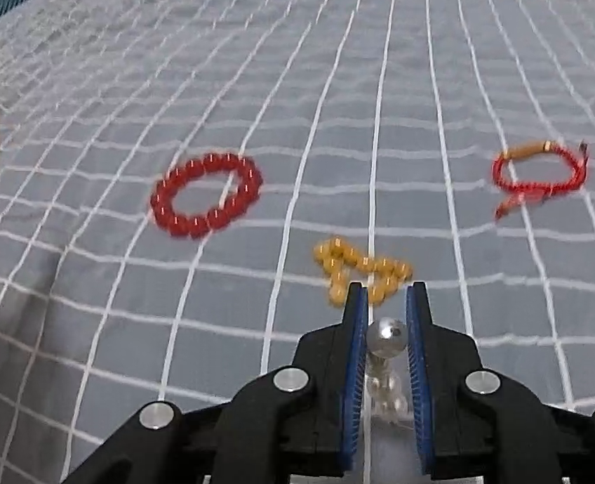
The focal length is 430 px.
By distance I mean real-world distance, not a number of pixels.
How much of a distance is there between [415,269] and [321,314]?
57mm

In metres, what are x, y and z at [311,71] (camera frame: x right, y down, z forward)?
(0.010, -0.165, 0.399)

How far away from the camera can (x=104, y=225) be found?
27.8 cm

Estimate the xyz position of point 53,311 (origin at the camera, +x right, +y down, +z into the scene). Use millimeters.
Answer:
(-154, 46, 237)

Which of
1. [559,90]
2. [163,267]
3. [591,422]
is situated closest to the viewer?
[591,422]

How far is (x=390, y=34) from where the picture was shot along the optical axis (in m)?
0.45

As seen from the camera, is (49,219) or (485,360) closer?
(485,360)

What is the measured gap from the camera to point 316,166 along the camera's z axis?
0.962 feet

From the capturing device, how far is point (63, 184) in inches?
12.29

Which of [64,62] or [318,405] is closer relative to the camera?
[318,405]

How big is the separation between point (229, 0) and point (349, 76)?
343 mm

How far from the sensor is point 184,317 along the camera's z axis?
0.739ft

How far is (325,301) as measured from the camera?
22.3 cm

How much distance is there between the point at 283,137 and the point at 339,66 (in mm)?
134

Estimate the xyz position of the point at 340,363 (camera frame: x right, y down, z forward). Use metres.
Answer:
(0.008, 0.025, 0.085)

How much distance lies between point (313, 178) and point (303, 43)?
0.25 meters

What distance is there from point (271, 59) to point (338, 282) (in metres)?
0.30

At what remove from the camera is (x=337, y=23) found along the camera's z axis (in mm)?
491

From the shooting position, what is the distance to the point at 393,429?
0.18 metres

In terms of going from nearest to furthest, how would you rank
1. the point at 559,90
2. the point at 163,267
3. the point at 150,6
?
the point at 163,267, the point at 559,90, the point at 150,6

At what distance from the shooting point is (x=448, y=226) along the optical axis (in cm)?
24.5

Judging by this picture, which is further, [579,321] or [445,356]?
[579,321]

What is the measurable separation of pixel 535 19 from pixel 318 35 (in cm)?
31.3
